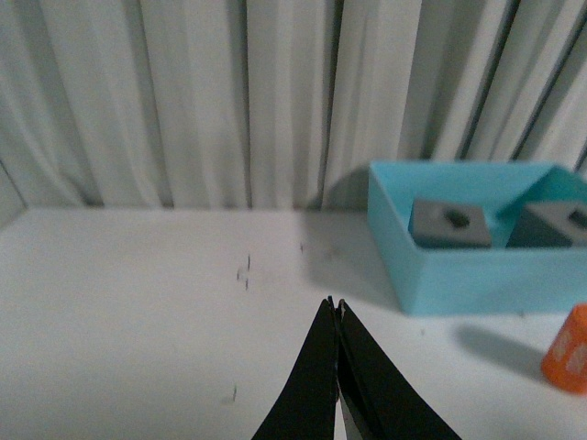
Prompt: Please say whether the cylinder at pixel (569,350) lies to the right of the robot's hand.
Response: Yes.

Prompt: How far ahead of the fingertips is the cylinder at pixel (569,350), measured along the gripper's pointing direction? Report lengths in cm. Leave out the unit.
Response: 16.1

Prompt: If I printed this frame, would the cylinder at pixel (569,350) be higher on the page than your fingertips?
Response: No.

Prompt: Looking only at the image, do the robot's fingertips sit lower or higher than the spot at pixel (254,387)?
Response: Higher.

